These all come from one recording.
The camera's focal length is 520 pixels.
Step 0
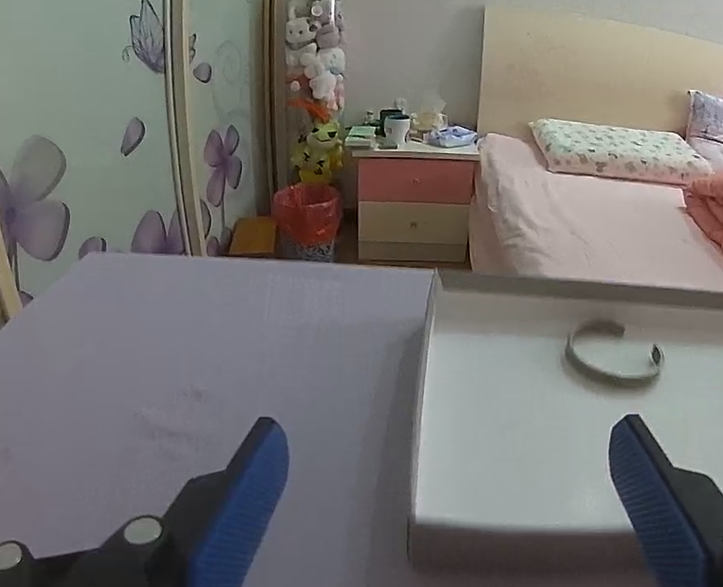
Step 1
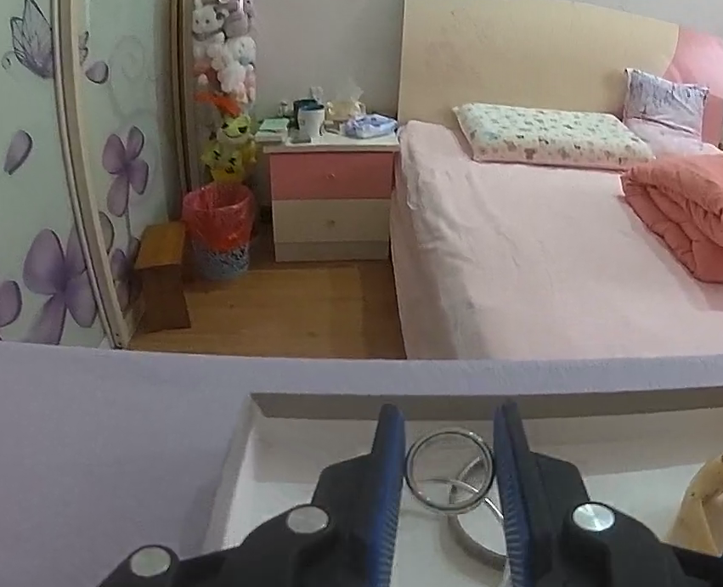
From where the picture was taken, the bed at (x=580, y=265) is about 1.1 metres away.
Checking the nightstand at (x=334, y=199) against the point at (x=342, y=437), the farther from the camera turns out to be the nightstand at (x=334, y=199).
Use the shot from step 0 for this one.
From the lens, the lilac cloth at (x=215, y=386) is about 0.3 metres away.
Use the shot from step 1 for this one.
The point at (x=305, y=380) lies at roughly 0.3 metres from the camera.
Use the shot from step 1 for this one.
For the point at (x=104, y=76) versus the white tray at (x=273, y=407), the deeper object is the point at (x=104, y=76).
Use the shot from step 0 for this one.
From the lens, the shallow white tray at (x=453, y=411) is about 0.3 metres away.
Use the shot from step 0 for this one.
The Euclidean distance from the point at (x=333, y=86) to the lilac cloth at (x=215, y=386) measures 1.9 metres.
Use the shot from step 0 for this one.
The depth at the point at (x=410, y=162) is 1.9 metres.
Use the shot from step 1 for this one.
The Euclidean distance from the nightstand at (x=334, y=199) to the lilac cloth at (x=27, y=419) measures 1.6 metres.
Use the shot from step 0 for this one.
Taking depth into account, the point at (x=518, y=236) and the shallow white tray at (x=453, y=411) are 1.1 metres apart.
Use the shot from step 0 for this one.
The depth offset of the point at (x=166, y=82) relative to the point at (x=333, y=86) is -0.6 metres.
